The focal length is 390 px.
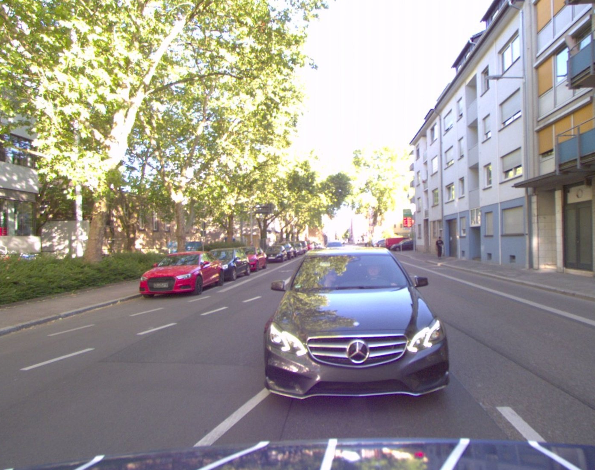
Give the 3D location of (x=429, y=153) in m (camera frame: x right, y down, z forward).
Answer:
(12.85, -7.67, 36.08)

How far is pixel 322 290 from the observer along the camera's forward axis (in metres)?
5.81

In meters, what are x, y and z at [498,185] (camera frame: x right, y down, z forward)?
(10.99, -2.67, 20.13)

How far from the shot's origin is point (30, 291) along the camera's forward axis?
1179cm

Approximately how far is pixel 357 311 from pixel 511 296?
8965 millimetres

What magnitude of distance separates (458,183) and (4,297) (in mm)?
25834

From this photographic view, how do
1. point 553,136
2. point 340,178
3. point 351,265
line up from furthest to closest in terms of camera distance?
point 340,178, point 553,136, point 351,265

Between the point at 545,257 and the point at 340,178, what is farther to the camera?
the point at 340,178

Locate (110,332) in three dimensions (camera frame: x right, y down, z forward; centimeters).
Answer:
(-380, 202, 846)

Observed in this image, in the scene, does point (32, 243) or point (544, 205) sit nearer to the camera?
point (544, 205)

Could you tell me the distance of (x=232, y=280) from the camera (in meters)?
17.4

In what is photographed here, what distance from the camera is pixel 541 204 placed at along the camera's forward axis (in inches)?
625

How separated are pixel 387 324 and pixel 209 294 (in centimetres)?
1077

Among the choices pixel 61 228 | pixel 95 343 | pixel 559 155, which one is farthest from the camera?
pixel 61 228

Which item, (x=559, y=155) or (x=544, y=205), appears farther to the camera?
(x=544, y=205)

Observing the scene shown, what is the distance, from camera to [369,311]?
4.16 meters

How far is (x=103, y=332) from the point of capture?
840 centimetres

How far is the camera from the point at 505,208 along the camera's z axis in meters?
19.3

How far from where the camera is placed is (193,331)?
7914mm

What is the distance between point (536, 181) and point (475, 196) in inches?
394

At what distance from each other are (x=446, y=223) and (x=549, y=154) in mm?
15445

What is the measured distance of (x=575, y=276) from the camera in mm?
13455

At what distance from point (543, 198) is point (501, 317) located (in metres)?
10.6
